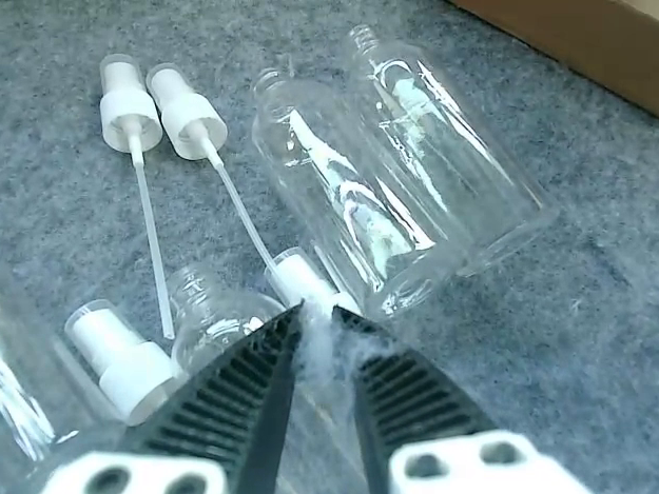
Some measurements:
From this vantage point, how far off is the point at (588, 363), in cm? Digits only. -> 17.3
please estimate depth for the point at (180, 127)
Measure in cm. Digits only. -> 19.6
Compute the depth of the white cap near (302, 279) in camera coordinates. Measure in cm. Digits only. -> 17.3
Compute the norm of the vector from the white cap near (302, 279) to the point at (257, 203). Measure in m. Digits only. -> 0.046
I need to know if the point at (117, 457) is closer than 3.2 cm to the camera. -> no
